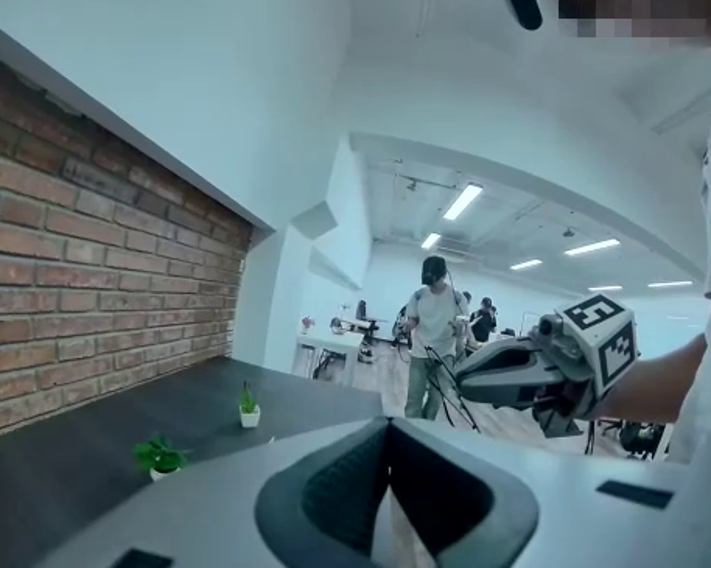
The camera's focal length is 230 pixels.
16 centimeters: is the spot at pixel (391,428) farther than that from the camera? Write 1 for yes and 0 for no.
0
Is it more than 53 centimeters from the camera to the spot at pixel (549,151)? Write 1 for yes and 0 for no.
1
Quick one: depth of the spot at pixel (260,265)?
It's 116.1 centimeters away.
